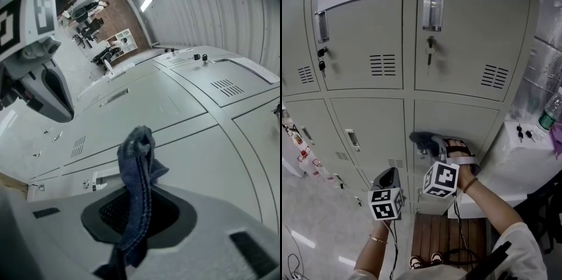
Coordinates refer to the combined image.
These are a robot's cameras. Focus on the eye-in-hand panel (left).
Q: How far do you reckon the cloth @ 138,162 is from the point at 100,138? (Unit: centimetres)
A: 16.7 cm
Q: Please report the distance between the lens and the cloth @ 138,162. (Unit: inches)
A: 3.7 in
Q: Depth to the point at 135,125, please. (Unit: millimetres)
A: 190 mm
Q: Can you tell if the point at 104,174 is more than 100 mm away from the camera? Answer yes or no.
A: Yes
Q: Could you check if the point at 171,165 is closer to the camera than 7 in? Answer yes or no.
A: Yes
